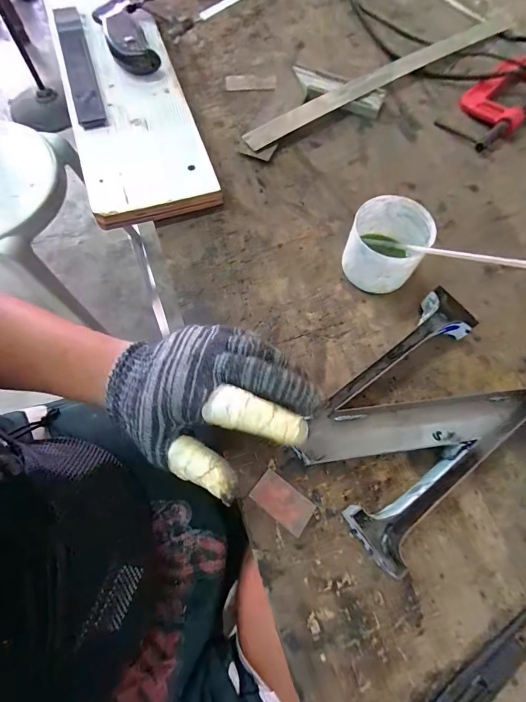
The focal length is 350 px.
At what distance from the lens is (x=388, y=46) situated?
1.521 feet

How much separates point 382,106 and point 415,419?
36.3cm

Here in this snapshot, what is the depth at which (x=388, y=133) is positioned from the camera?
0.401 m

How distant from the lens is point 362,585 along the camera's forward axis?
0.795 feet

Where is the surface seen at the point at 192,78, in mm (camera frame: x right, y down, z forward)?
(-87, -336, 433)

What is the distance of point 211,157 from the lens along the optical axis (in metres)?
0.386

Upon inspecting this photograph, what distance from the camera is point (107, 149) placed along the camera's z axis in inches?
15.06

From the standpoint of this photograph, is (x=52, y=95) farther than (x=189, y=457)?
Yes

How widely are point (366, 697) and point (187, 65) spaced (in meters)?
0.631

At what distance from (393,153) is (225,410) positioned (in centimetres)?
35.2

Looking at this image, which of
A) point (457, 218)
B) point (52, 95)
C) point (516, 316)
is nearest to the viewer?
point (516, 316)

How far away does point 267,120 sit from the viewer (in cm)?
39.3

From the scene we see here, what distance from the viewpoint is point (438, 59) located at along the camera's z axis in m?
0.437

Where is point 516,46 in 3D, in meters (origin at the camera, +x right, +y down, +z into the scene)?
(0.338, -0.406, 0.468)

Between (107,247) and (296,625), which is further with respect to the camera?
(107,247)

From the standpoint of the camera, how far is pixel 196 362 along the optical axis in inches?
9.40

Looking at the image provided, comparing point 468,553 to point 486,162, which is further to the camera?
point 486,162

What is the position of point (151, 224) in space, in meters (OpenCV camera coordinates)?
(-0.385, -0.436, 1.213)

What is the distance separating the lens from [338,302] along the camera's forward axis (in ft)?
1.053

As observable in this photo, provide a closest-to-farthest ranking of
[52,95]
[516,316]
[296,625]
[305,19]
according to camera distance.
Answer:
1. [296,625]
2. [516,316]
3. [305,19]
4. [52,95]

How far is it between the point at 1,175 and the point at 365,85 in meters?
0.936

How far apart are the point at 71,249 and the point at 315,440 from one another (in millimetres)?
1324

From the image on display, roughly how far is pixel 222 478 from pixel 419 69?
0.519 metres
